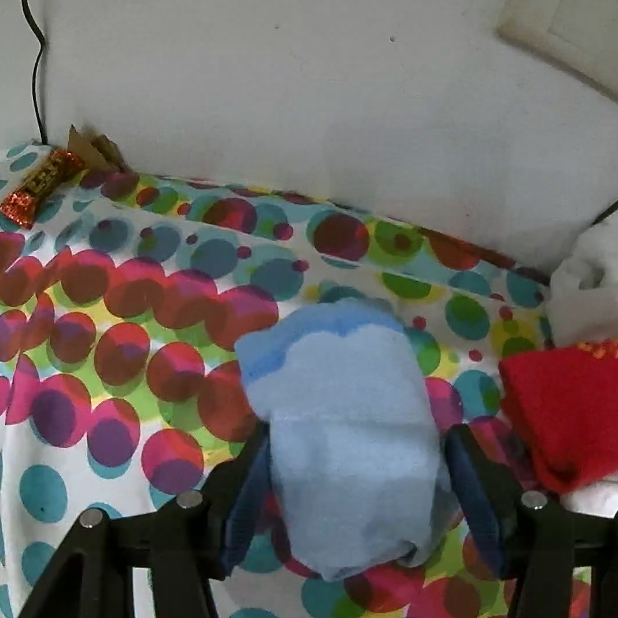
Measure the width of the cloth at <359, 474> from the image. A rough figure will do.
5 cm, roughly.
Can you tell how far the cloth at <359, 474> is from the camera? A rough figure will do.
Roughly 10 cm.
